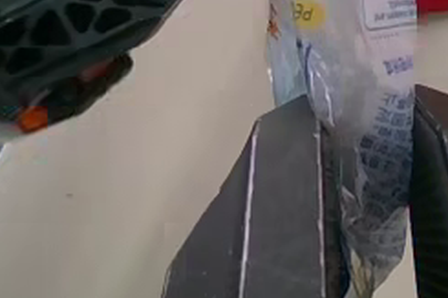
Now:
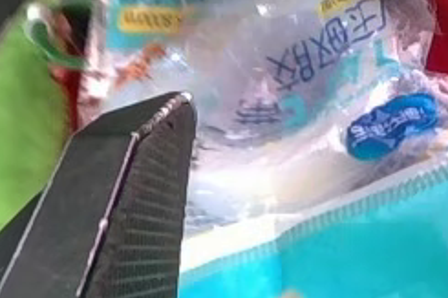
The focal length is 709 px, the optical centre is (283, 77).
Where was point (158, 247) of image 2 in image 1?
on the gripper
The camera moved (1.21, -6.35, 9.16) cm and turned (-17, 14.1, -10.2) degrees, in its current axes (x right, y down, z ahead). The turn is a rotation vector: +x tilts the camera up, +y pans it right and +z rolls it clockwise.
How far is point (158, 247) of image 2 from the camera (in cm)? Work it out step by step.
Match in image 1: it moves with the camera, so can't triangulate
Depth: about 8.1 cm
